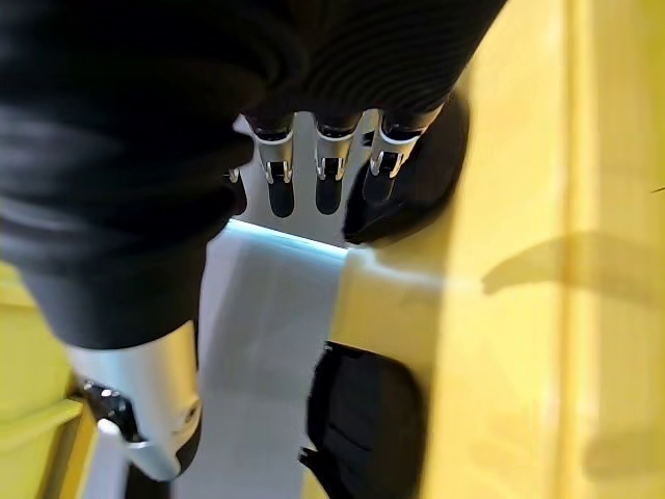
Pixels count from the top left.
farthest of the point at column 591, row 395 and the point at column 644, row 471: the point at column 591, row 395
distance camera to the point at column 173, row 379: 7.4 centimetres
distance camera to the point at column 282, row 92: 7.0 centimetres
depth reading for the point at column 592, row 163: 18.3 centimetres
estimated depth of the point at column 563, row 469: 15.1 centimetres
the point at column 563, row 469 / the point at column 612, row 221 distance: 12.4 centimetres
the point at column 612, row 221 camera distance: 16.9 centimetres
